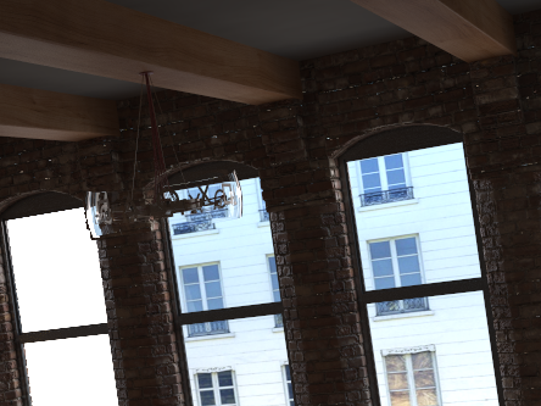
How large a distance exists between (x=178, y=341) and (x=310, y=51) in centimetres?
243

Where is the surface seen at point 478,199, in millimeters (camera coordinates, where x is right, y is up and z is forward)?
(1371, 22, 7179)

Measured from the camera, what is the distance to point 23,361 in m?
8.65

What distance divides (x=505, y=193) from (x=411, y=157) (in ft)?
2.44

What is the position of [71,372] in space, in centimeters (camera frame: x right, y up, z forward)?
(-158, -135, 849)

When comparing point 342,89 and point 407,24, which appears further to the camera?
point 342,89

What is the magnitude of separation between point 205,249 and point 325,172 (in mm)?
1197

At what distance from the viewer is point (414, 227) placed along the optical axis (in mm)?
7471

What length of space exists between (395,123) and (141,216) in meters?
2.59

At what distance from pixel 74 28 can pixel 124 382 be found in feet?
12.9

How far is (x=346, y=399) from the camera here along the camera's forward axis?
7.47 metres

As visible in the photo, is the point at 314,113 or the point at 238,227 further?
the point at 238,227

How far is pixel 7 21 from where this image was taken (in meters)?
4.34

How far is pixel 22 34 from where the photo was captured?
4.42m

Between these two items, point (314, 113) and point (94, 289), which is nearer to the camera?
point (314, 113)

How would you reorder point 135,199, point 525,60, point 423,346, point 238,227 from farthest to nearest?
point 238,227 → point 423,346 → point 525,60 → point 135,199

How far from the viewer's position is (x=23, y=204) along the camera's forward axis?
8.62 meters

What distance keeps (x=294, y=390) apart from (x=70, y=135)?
2432 millimetres

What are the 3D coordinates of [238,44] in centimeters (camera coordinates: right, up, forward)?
(-20, 95, 655)

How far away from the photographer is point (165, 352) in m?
8.04

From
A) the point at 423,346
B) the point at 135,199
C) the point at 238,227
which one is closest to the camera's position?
the point at 135,199

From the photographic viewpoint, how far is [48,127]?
716 cm

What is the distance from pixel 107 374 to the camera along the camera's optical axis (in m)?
8.37
